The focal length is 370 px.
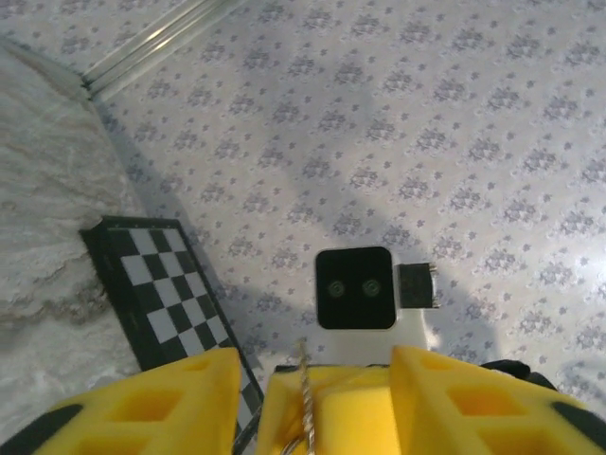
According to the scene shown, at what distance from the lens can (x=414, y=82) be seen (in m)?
0.631

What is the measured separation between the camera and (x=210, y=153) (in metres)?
0.704

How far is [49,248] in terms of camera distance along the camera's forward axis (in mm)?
425

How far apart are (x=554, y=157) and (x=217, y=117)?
0.585 m

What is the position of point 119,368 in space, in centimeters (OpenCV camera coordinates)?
(-22.0, 16.4, 43.0)

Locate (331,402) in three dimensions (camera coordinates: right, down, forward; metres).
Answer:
(0.006, 0.045, 0.095)

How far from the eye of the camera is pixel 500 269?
610 millimetres

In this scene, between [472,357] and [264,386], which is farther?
[264,386]

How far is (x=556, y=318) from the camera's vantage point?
0.596 meters

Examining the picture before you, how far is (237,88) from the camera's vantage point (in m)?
0.691

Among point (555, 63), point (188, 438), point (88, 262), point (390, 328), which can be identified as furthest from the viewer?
point (555, 63)

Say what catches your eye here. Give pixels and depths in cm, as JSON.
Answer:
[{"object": "key", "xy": [303, 389], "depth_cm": 10.0}, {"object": "checkerboard", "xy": [162, 285], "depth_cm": 51.2}]

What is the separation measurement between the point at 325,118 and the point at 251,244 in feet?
0.864

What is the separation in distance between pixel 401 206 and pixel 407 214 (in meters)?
0.018

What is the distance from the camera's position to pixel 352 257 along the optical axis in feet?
0.631

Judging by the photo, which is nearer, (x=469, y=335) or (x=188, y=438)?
(x=188, y=438)

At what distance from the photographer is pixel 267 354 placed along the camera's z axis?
27.11 inches

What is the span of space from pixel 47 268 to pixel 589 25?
2.734 feet
